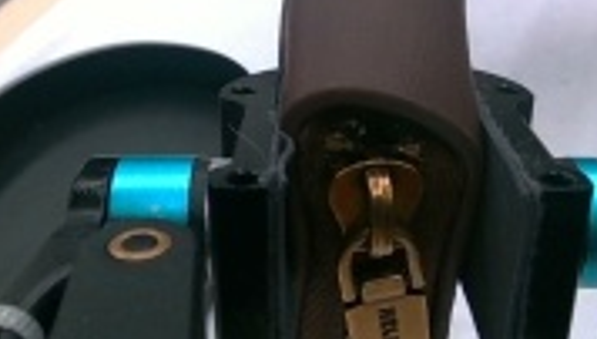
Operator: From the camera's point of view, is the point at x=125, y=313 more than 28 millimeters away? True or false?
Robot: True
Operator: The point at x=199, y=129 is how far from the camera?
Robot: That's 363 millimeters.
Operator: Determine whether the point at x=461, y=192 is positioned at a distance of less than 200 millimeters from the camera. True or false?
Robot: True
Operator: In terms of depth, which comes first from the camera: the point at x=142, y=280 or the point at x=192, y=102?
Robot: That's the point at x=142, y=280.
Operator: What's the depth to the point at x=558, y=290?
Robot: Around 81 millimeters.
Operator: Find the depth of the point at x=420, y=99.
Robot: Roughly 89 millimeters.
